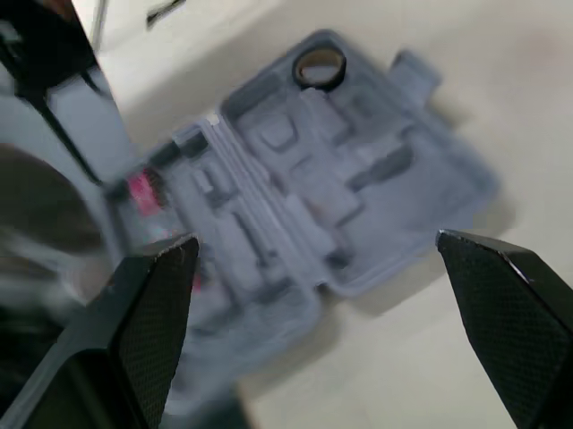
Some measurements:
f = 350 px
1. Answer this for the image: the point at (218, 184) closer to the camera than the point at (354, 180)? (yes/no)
no
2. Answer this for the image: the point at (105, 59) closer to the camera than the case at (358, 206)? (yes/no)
no
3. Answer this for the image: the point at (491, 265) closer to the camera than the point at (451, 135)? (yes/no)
yes
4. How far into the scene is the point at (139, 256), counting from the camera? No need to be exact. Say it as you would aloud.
seven centimetres
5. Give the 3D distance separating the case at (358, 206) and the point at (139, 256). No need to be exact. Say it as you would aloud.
eighteen centimetres
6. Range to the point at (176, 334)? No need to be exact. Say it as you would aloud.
eight centimetres
